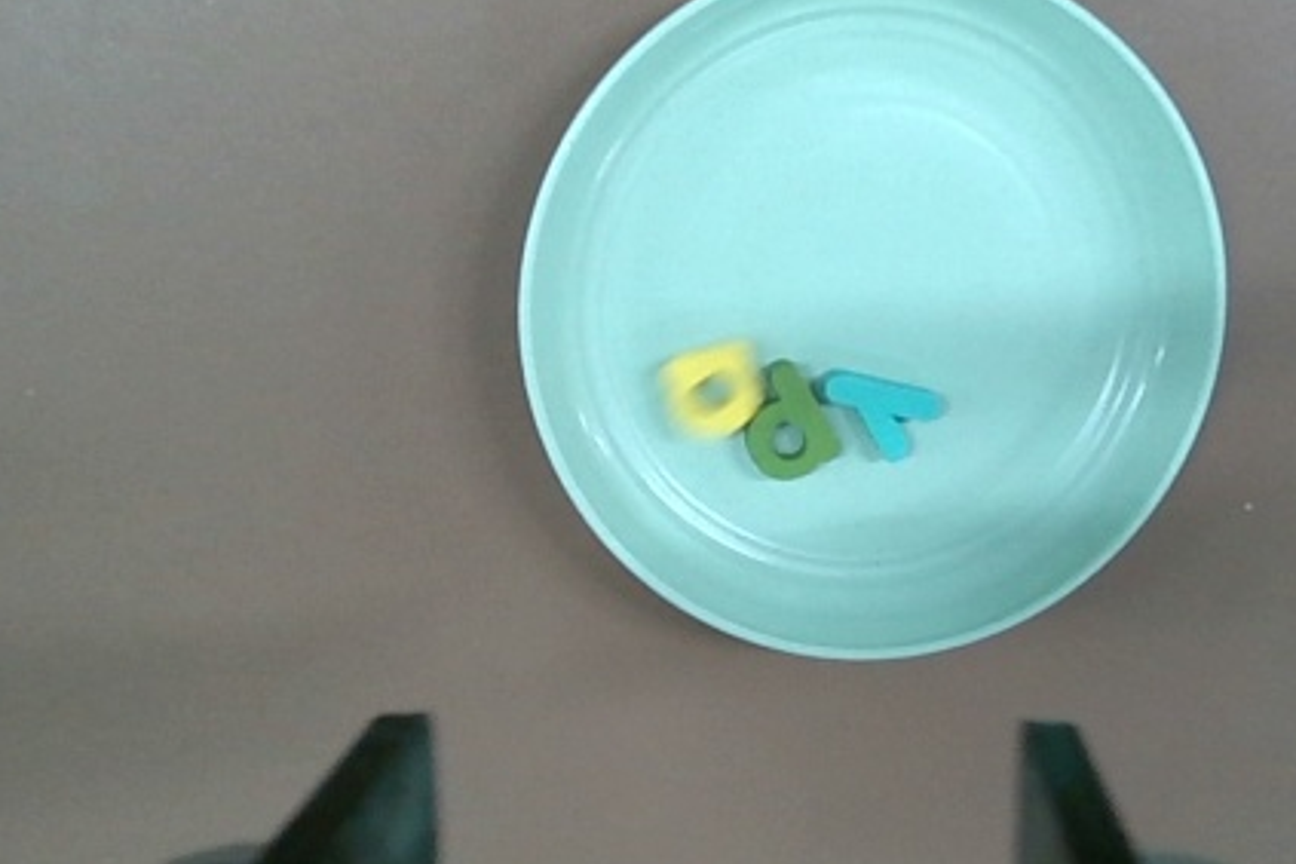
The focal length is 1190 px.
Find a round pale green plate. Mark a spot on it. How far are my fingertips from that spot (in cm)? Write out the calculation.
Where the fingertips would meet: pixel (735, 764), depth ~ 16.4 cm
Round pale green plate: pixel (1052, 84), depth ~ 33.3 cm
Ahead = object depth - fingertip depth = 33.3 - 16.4 = 16.9 cm
Right of the fingertips ~ 7.8 cm
Down from the fingertips ~ -13.0 cm
Distance = sqrt(ahead**2 + right**2 + down**2) = sqrt(16.9**2 + 7.8**2 + (-13.0)**2) = 22.7 cm
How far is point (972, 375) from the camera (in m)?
0.35
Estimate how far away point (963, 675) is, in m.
0.38
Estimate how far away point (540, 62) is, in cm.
32.7
